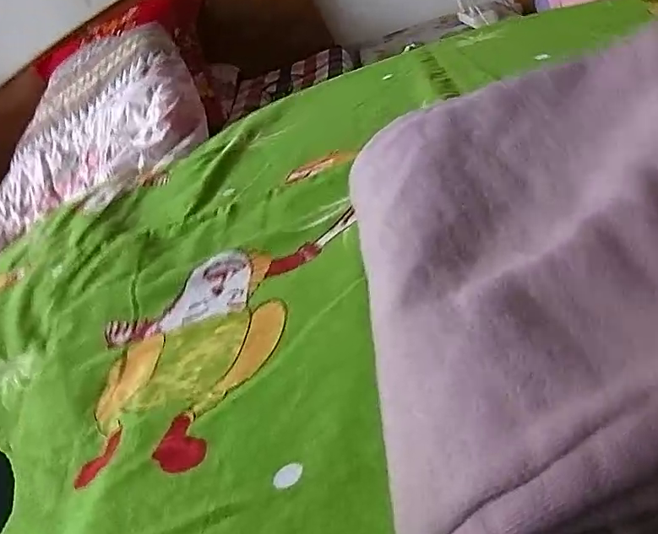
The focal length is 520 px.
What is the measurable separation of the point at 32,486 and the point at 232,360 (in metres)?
0.12

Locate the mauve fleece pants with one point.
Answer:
(611,292)

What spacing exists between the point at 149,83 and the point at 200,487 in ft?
3.71

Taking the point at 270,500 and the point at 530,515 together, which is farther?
the point at 270,500

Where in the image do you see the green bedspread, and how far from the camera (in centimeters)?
(147, 511), 16.8 centimeters

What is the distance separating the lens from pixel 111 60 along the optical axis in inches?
46.68

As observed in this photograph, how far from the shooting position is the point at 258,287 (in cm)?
26.3

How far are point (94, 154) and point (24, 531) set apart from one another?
1.11 metres

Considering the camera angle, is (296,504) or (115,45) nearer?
(296,504)

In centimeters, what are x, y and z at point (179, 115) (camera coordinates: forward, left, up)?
(106.9, 31.2, 33.4)

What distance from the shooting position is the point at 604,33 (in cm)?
38.2

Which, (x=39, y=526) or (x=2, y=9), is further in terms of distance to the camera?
(x=2, y=9)

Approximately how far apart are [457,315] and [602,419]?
4.4 cm

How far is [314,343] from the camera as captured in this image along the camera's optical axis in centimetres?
21.1

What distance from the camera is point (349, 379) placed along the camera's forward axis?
0.19m

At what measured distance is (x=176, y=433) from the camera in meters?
0.20

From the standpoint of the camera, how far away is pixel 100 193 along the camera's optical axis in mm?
482

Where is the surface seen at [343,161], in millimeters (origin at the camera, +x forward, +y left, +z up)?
(344, -11, 70)

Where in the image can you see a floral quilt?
[105,123]

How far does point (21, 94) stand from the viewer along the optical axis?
1.55 m
